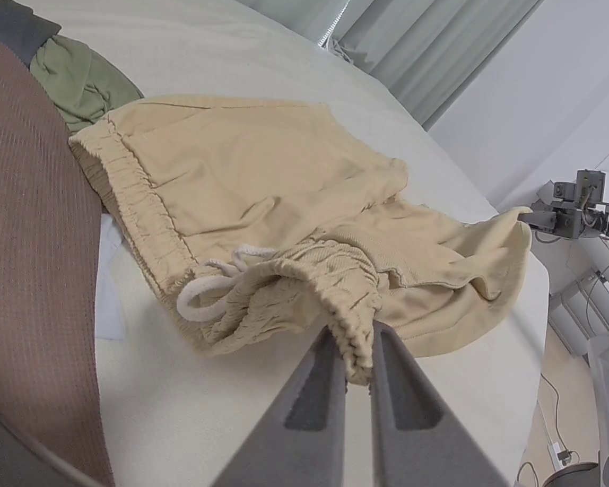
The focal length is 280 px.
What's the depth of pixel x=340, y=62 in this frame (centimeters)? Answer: 111 centimeters
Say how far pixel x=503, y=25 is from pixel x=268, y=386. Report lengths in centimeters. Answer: 244 centimeters
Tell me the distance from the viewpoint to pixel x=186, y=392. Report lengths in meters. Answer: 0.15 meters
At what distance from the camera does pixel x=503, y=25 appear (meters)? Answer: 1.24 meters
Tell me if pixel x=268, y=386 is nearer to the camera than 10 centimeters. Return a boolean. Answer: false
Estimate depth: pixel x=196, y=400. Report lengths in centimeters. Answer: 15 centimeters
